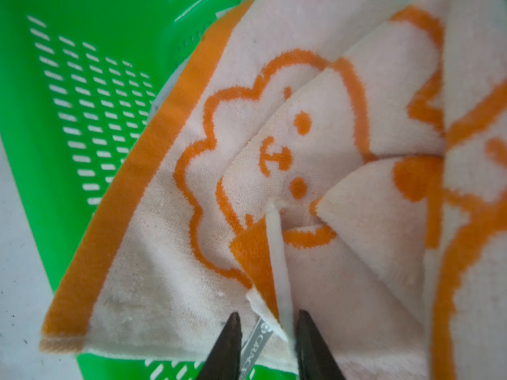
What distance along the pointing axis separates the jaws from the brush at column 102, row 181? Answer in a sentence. There isn't a brush in this view.
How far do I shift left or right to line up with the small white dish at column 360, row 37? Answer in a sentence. I don't see the small white dish anywhere in the frame.
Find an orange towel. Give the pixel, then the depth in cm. column 168, row 230, 11.3 centimetres
